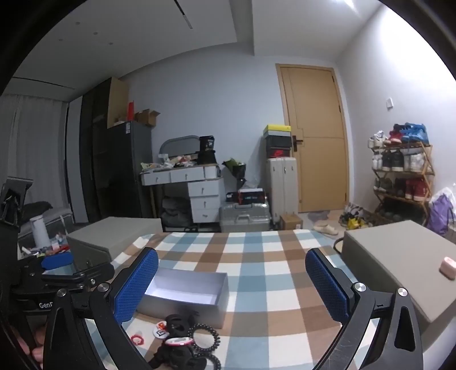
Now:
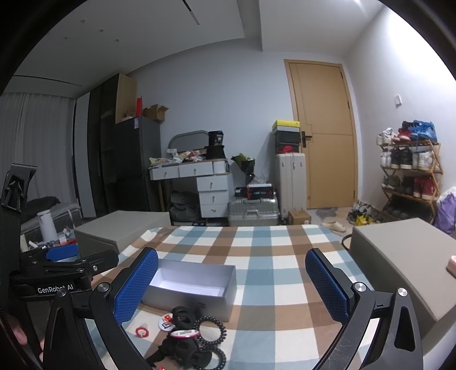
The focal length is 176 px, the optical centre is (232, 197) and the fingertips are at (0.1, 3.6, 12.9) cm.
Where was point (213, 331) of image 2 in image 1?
[206, 338]
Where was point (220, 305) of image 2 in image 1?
[213, 313]
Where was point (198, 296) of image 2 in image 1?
[191, 304]
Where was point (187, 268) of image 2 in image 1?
[180, 276]
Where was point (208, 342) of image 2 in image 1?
[202, 349]
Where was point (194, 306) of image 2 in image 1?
[188, 314]
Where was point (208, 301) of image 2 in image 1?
[201, 308]
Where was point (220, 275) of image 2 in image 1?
[212, 282]
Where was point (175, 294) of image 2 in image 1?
[169, 302]
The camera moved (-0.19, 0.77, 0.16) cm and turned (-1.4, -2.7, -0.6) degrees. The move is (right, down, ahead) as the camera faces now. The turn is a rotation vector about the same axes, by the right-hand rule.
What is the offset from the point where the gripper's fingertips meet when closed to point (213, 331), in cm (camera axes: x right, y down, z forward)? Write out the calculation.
Same point in image 1: (206, 338)
Lens distortion: too large to triangulate
Depth ≈ 22.6 cm
Right of the camera ≈ -3.2 cm
Down from the camera ≈ 21.8 cm
Offset = (right, down, depth) − fingertips = (-3.2, 21.8, 22.6) − (0.1, 3.6, 12.9) = (-3.3, 18.2, 9.7) cm
Would closing now pinch that exact spot? no
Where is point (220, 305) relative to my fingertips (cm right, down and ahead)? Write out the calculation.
Same point in image 1: (213, 313)
Lens distortion: too large to triangulate
Depth ≈ 23.9 cm
Right of the camera ≈ -2.0 cm
Down from the camera ≈ 17.0 cm
Offset = (right, down, depth) − fingertips = (-2.0, 17.0, 23.9) − (0.1, 3.6, 12.9) = (-2.1, 13.4, 11.0) cm
Would closing now pinch that exact spot? no
